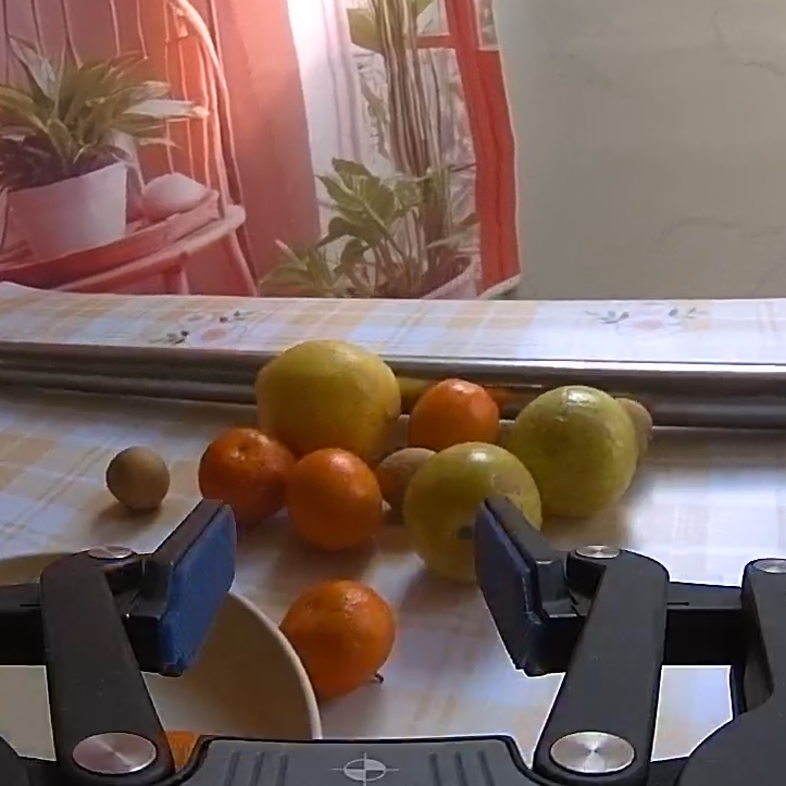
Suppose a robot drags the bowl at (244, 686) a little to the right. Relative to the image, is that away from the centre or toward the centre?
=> Toward the centre
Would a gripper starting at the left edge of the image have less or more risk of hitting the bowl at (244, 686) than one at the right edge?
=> More
